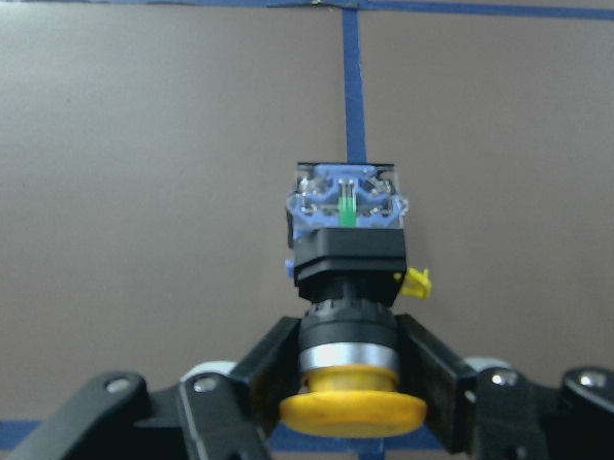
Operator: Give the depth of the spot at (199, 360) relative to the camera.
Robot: ~19.0 centimeters
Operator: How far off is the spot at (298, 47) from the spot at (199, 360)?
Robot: ~17.7 centimeters
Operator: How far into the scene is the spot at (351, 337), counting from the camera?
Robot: ~12.5 centimeters
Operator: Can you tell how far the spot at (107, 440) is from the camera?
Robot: ~9.1 centimeters
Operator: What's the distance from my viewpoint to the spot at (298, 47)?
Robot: ~27.0 centimeters
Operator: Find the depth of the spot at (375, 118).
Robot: ~24.9 centimeters
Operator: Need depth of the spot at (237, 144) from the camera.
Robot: ~23.8 centimeters
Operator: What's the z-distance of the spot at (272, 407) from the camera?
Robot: ~10.2 centimeters
